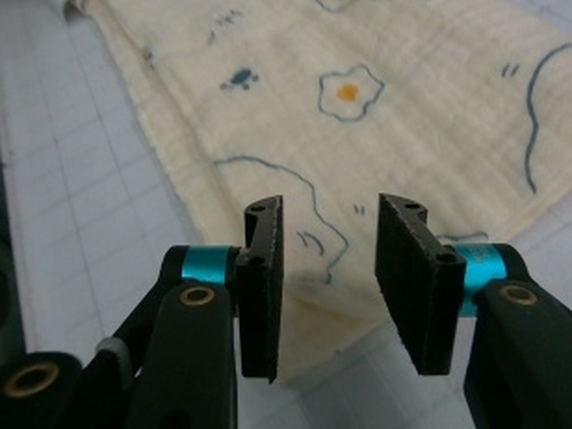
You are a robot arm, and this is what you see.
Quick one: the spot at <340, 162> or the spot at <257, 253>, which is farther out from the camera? the spot at <340, 162>
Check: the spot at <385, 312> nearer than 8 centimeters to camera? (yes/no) no
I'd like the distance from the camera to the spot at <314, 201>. 14.2 centimeters
